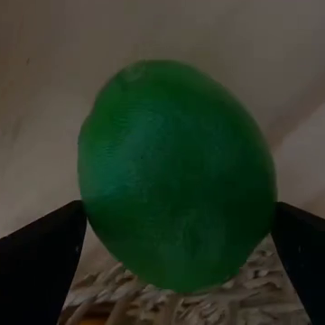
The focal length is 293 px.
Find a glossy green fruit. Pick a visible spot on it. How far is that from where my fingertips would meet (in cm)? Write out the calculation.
Where the fingertips would meet: pixel (181, 216), depth ≈ 11.0 cm
Glossy green fruit: pixel (174, 184), depth ≈ 8.8 cm
Ahead = object depth - fingertip depth = 8.8 - 11.0 = -2.2 cm
Right of the fingertips ≈ -0.4 cm
Down from the fingertips ≈ -1.3 cm
Straight-line distance = √(ahead² + right² + down²) = √((-2.2)² + (-0.4)² + (-1.3)²) = 2.6 cm
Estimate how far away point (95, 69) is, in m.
0.12
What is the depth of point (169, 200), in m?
0.09
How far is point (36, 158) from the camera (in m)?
0.14
